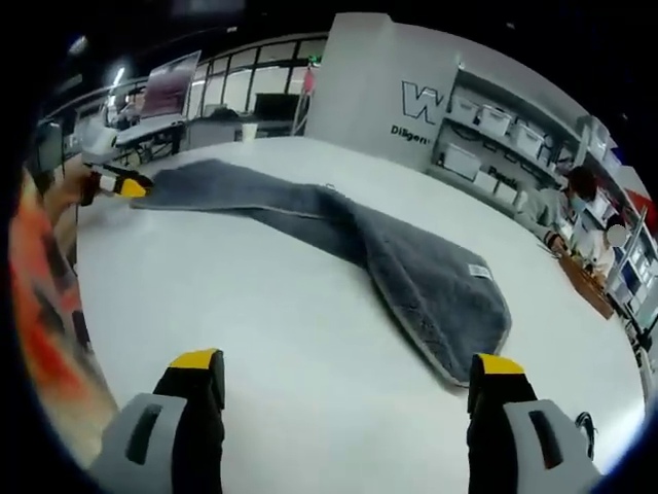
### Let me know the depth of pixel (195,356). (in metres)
0.080 metres.

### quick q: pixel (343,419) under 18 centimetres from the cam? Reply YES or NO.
YES.

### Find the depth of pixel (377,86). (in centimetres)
207.4 centimetres.

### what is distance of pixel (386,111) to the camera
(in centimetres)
221.9 centimetres.

